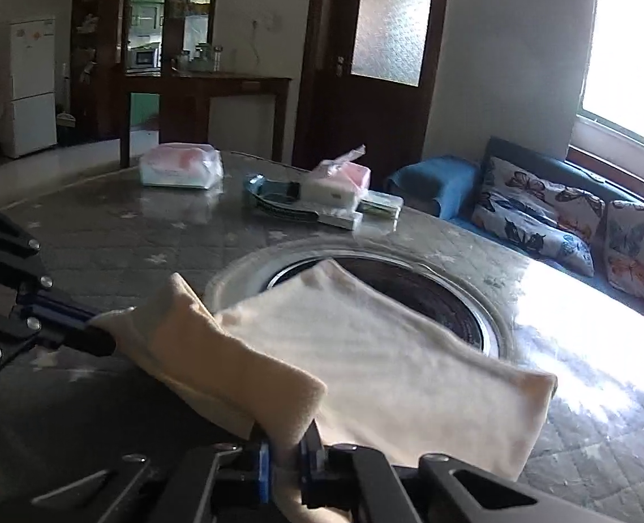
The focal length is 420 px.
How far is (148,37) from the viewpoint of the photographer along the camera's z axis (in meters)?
4.01

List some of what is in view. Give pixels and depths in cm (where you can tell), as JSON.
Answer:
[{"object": "dark turntable ring", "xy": [480, 318]}, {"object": "tissue box", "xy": [339, 183], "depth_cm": 62.7}, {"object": "cream cloth", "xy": [395, 364], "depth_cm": 34.5}, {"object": "round table", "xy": [112, 239], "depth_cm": 48.5}, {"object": "wipes pack", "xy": [180, 166], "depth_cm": 65.5}, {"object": "brush tray", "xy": [277, 200], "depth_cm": 63.7}]

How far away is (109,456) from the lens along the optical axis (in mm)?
220

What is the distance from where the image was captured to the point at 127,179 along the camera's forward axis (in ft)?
2.29

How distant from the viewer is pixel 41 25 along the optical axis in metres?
2.87

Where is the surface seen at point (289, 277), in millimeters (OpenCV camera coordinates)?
(-35, 17, 455)

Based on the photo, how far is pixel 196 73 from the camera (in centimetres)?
232.9

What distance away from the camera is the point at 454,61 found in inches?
78.08

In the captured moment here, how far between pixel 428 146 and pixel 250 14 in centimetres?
150.4

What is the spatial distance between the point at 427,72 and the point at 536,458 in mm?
2273

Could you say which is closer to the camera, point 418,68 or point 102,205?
point 102,205

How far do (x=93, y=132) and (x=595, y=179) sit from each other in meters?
4.26

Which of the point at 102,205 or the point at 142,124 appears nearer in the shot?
the point at 102,205

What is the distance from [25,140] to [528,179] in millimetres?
4035

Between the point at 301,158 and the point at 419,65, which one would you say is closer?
the point at 419,65

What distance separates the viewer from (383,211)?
0.67 m

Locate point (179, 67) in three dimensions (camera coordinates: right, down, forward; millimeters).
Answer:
(-943, -1389, 2592)

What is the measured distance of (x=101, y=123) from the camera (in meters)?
3.66
